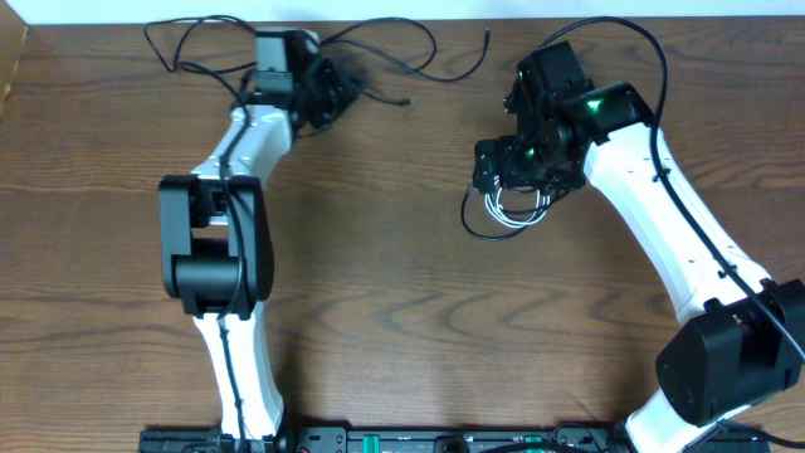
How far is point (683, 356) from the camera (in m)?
0.457
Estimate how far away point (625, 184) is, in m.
0.502
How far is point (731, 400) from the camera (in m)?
0.459
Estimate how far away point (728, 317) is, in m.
0.422
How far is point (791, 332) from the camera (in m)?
0.431
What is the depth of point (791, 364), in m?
0.452
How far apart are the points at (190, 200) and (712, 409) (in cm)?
50.1
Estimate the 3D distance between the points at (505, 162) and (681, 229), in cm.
27.0
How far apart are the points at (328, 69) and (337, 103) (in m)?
0.051
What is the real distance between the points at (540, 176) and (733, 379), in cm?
31.8
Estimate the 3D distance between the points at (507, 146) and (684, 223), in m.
0.278
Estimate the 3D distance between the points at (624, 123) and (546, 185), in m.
0.199
